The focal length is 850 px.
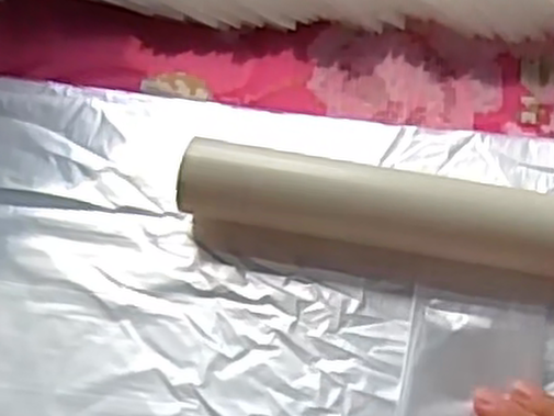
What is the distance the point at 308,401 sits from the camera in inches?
15.55

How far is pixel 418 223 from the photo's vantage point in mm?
414

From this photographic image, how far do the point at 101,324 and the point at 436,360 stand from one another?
6.27 inches

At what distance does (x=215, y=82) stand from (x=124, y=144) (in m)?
0.06

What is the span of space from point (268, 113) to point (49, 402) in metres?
0.18

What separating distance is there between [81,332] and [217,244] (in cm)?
7.5

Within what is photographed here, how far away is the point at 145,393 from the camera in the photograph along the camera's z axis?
0.41 metres

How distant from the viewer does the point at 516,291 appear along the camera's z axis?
40.3 centimetres

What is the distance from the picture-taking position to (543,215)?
404 millimetres

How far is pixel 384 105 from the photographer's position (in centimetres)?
46.3

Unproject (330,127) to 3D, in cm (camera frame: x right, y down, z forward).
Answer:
(3.0, -4.4, 45.9)

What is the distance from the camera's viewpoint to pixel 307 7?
18.70 inches

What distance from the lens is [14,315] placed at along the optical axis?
0.43 m

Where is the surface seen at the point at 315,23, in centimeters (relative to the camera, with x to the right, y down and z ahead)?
(2.3, -10.9, 49.2)

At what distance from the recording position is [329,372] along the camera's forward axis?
0.40 meters

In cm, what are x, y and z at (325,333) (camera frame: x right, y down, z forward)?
(2.4, 5.8, 40.8)
